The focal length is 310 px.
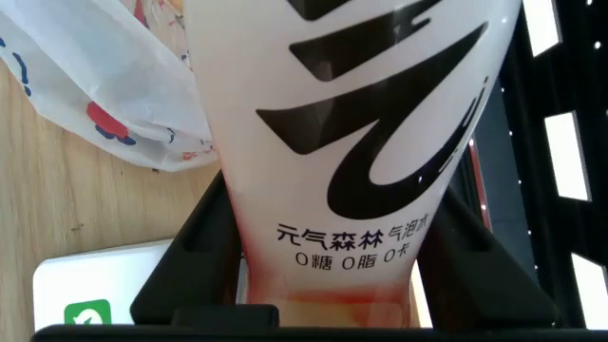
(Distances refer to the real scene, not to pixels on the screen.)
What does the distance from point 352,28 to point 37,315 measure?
0.452 ft

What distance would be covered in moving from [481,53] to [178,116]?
162 mm

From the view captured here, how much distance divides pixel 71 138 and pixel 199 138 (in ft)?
0.222

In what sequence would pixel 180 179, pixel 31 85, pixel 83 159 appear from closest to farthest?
pixel 31 85
pixel 83 159
pixel 180 179

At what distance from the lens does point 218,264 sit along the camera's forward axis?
76 millimetres

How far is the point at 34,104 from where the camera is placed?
128mm

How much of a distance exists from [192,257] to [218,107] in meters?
0.039

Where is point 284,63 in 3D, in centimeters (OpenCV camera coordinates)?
(-0.3, -1.8, 5.1)

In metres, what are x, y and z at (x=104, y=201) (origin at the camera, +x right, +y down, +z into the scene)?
(-0.100, 0.016, 0.160)

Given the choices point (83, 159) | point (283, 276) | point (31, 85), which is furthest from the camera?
point (83, 159)

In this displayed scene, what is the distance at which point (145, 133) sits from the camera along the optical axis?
0.550ft

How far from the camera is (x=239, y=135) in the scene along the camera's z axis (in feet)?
0.206

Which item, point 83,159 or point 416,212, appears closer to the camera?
point 416,212

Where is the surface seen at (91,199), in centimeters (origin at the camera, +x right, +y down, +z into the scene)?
(-10.2, 1.4, 15.3)

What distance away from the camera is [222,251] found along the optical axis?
80 millimetres

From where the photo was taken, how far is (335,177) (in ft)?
0.207

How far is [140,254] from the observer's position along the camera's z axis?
4.42 inches

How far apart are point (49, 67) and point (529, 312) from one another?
0.174m

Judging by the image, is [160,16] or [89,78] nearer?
[89,78]

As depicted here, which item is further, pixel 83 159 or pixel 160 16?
pixel 160 16

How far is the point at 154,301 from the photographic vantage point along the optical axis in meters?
0.067

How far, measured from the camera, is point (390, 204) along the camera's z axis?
6.9 cm
